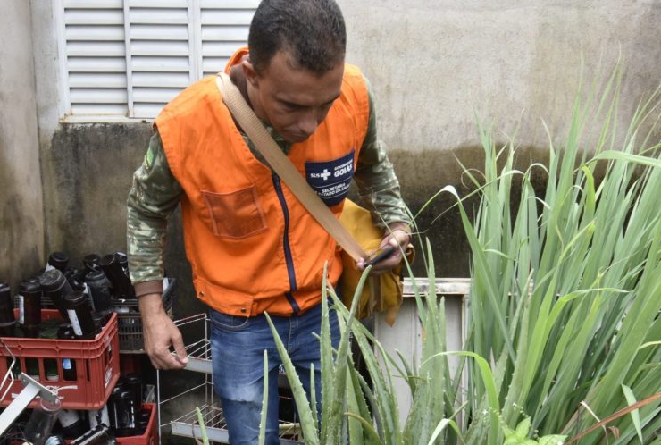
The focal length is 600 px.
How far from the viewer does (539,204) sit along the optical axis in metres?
3.18

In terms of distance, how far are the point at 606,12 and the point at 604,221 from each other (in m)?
2.62

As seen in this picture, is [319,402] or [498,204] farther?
[319,402]

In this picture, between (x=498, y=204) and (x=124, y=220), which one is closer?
(x=498, y=204)

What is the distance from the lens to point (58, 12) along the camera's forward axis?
308cm

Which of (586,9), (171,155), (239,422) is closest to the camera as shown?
(171,155)

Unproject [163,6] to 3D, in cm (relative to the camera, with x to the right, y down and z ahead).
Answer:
(-87, -113, 313)

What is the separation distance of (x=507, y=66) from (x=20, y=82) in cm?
255

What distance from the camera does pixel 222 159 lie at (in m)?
1.68

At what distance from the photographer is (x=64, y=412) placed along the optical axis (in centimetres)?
269

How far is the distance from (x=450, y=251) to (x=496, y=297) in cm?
246

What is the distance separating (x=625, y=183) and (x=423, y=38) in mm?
2221

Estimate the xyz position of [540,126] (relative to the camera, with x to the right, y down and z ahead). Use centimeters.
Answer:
(116, -53, 339)

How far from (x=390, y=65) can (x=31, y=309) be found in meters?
2.14

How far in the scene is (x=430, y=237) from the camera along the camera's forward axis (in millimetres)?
3526

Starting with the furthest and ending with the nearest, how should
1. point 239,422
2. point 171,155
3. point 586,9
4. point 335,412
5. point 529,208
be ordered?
point 586,9 > point 239,422 > point 171,155 > point 529,208 > point 335,412

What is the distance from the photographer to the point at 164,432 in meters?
3.53

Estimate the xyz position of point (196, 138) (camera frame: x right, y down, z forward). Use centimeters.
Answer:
(-37, -23, 166)

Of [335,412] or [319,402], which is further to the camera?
[319,402]

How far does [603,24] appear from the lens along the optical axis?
330 cm

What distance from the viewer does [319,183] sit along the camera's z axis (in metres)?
1.81

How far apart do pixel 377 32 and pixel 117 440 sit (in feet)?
7.85

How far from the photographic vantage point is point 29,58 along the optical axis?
307cm
